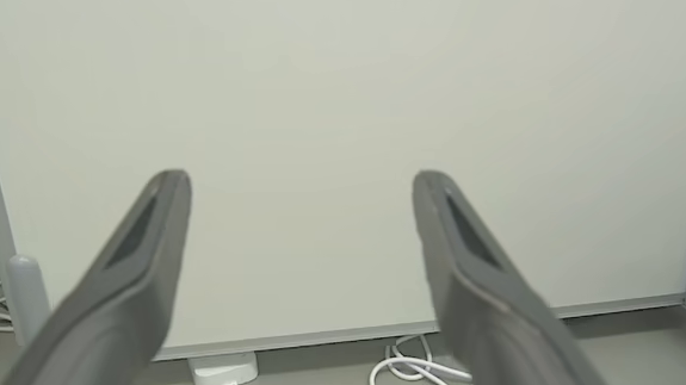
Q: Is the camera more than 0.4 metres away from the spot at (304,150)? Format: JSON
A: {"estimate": true}
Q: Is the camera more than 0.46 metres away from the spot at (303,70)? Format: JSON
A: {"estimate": true}
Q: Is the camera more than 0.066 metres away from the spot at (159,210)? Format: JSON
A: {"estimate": true}
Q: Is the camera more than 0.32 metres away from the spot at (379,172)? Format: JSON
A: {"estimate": true}
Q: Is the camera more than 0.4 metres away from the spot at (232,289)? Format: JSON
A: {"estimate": true}
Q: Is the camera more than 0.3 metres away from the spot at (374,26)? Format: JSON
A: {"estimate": true}
